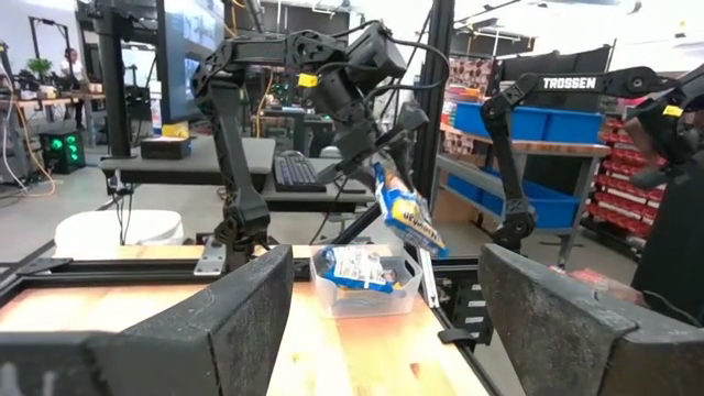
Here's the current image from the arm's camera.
**Question:** what's the side-to-side gap from the fingers to the packet at <404, 205>
Options: 56 millimetres to the left | 56 millimetres to the right
**Answer:** 56 millimetres to the right

**Question:** What advance is still needed to bring the fingertips level with the packet at <404, 205>?
Options: 37 millimetres | 79 millimetres | 363 millimetres | 169 millimetres
**Answer:** 363 millimetres

